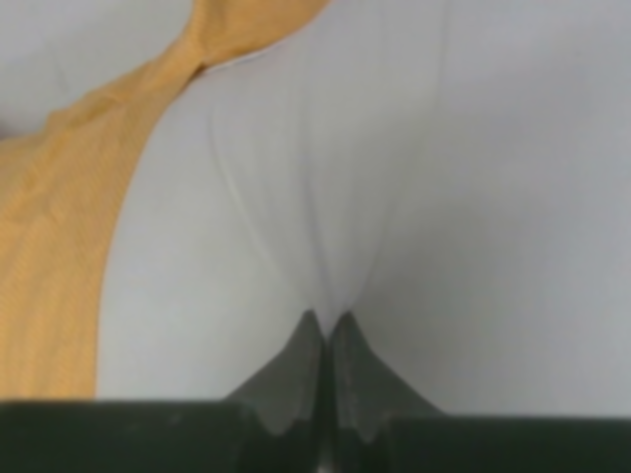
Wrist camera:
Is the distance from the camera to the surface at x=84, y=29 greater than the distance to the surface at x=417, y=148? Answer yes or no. Yes.
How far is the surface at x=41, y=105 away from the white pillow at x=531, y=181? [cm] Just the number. 43.8
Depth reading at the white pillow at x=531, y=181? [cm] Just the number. 25.0
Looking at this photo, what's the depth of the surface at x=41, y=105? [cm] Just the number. 47.2
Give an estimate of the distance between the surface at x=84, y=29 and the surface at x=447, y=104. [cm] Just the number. 34.8
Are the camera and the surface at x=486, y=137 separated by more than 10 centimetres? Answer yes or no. Yes.
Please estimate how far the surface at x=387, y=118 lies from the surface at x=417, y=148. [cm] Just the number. 2.2
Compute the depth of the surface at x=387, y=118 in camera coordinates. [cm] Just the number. 26.1
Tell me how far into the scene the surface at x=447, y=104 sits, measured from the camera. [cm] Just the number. 26.4
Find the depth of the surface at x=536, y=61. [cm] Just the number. 26.3
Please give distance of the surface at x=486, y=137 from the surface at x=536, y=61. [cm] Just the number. 5.1
